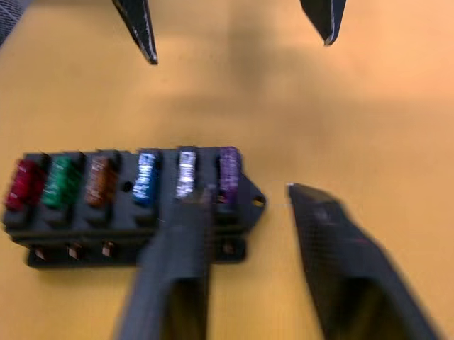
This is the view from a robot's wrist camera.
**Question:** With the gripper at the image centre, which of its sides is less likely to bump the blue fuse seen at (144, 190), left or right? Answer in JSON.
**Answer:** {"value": "right"}

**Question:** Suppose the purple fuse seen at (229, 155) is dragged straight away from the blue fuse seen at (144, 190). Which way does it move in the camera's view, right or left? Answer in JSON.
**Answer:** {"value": "right"}

